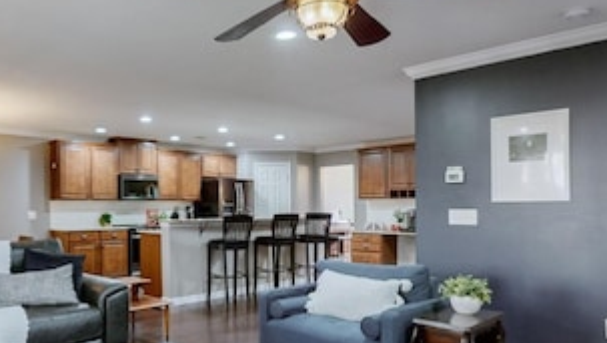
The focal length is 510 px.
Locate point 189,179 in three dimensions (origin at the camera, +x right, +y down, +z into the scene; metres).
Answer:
(-2.05, 0.15, 8.78)

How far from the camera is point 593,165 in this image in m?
4.02

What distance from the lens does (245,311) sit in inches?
228

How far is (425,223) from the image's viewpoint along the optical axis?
4.72 metres

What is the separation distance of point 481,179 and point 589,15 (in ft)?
4.34

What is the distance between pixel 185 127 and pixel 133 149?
126cm

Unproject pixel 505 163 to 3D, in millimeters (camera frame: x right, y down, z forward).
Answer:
(1482, -41, 4347)

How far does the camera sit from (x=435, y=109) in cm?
471

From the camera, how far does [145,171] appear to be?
8.04m

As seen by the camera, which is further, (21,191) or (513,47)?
(21,191)

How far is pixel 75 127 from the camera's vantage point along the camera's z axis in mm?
6872

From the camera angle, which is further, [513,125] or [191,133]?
[191,133]

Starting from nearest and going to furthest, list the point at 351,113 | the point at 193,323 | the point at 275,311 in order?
the point at 275,311 < the point at 193,323 < the point at 351,113

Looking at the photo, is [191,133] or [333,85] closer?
[333,85]

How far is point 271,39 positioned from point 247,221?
315 centimetres

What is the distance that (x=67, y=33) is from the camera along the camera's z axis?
3279 mm

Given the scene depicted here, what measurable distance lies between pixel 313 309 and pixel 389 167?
5.47 meters

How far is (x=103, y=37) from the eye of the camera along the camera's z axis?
3.40m

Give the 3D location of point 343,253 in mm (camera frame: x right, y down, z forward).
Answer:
(640, 1535, 9680)

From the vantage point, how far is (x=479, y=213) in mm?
4436

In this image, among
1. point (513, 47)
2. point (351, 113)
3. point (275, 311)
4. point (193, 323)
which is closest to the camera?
point (275, 311)

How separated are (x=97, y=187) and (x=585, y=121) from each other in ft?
20.0

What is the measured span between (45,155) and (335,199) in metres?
5.90
